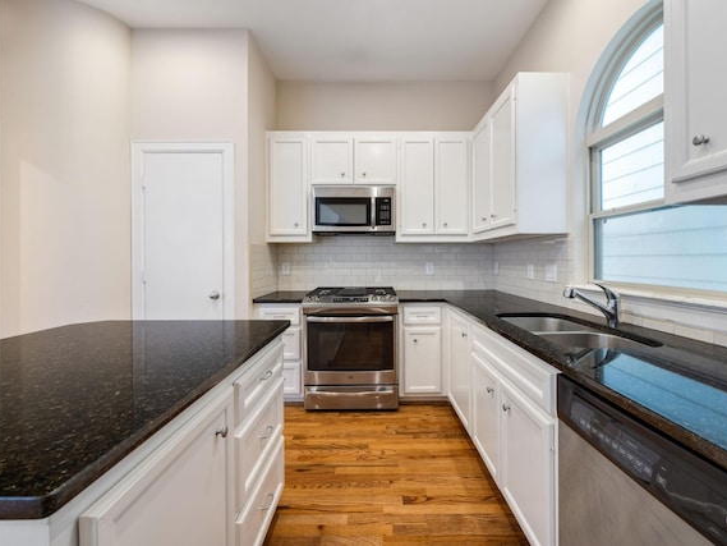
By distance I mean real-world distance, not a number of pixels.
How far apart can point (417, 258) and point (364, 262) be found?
541mm

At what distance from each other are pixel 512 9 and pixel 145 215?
321 cm

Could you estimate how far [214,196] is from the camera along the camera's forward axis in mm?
2827

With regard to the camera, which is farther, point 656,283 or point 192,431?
point 656,283

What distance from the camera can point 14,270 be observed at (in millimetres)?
2431

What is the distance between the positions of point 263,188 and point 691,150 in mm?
2931

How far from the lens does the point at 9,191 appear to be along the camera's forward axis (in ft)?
7.95

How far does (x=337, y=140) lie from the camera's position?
3196mm

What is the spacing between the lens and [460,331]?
2503 mm

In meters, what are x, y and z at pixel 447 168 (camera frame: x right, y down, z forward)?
(0.80, -0.99, 3.21)

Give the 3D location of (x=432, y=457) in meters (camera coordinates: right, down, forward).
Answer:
(0.45, 1.18, 2.19)

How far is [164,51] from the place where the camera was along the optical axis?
2.82 metres

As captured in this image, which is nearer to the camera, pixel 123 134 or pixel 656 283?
pixel 656 283

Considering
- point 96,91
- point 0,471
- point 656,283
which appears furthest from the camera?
point 96,91

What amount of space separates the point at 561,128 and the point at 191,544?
2.63 metres

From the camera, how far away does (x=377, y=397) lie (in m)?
2.86

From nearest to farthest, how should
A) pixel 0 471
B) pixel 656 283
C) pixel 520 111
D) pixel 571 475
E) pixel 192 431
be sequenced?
pixel 0 471
pixel 192 431
pixel 571 475
pixel 656 283
pixel 520 111

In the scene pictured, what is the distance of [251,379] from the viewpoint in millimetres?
1286

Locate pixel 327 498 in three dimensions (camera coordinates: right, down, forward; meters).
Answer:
(-0.19, 1.21, 1.85)

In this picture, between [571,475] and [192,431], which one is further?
[571,475]

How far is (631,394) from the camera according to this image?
2.66 ft

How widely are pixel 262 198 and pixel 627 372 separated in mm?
2914

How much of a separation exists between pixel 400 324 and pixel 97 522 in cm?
250
